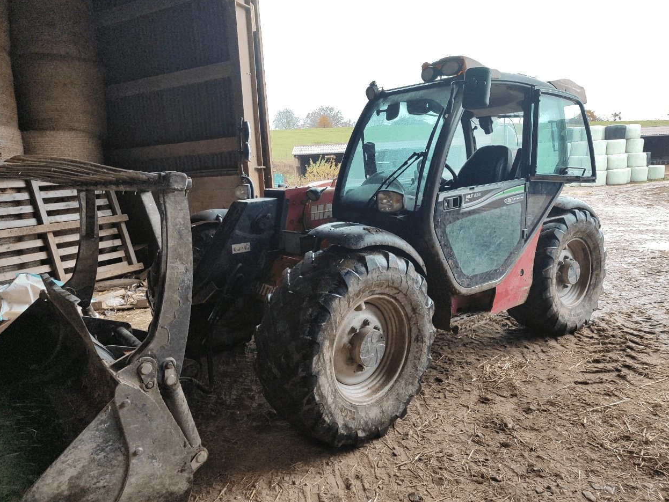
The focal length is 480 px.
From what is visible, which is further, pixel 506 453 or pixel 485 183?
pixel 485 183

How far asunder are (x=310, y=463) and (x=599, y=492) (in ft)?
4.45

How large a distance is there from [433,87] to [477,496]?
2369mm

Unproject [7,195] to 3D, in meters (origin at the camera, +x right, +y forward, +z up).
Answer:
(-3.89, 5.75, 0.66)

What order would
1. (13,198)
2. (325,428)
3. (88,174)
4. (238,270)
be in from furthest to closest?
(13,198)
(238,270)
(325,428)
(88,174)

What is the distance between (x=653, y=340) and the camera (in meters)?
3.83

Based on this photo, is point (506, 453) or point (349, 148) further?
point (349, 148)

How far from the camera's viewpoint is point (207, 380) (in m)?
3.29

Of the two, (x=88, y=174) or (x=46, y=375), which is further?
(x=46, y=375)

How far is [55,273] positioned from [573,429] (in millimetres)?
5703

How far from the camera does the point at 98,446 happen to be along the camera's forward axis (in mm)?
1737

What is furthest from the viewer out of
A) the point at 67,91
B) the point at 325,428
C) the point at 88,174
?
the point at 67,91

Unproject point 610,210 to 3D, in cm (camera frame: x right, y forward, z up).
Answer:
(706, 1229, 104)

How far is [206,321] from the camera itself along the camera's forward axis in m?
3.19

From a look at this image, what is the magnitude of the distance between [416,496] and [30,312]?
2.36 metres

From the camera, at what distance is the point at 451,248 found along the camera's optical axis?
9.90ft

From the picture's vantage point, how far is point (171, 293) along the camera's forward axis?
196cm

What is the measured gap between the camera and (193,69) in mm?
6511

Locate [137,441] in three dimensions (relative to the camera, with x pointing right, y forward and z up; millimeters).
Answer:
(-736, 1802, -710)

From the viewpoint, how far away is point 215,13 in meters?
6.28

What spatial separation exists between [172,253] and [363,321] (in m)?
1.14

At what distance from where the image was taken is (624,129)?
19797 mm

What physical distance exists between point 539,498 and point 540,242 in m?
2.12
